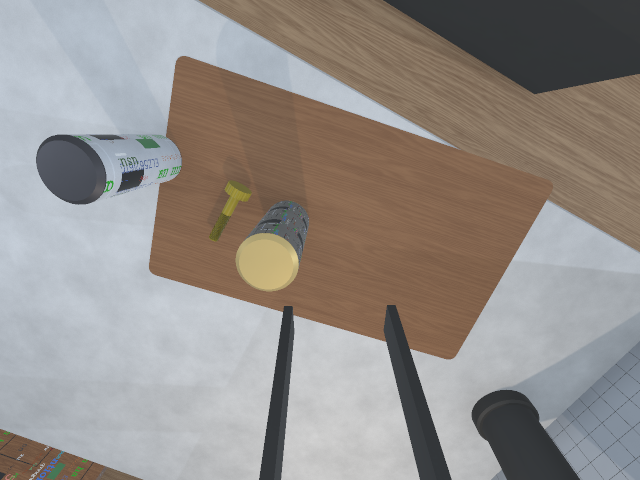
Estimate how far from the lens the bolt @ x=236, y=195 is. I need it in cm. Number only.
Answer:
33.6
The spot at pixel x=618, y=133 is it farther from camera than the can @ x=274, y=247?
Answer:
Yes.
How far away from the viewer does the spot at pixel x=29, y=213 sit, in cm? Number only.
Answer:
38.3
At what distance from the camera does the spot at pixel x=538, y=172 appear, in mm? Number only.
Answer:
1026
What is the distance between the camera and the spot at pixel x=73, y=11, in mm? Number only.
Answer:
308
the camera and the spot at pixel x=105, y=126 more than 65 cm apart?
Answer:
No.
